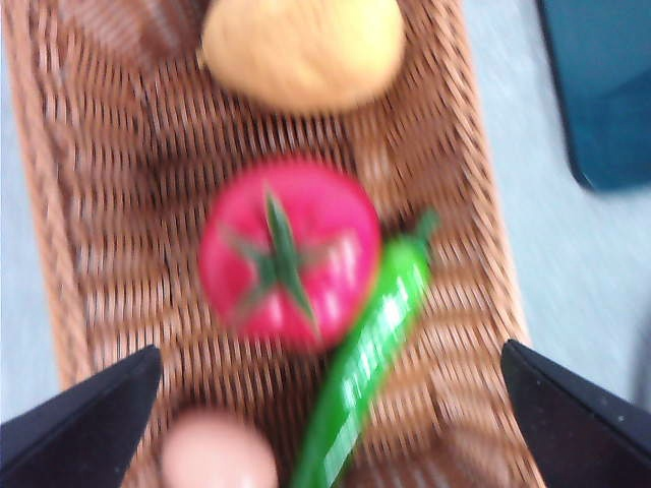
In the picture, is moving to the basket weave from the centre a move away from or towards the right edge?
Away from.
Picture a shutter sliding up over the image from the bottom. Which gets covered first: the basket weave or the green pepper at (362, 361)?
The green pepper.
To slide the green pepper at (362, 361) away from the basket weave, which way do I push it, right or left, from the camera's view?
Right.
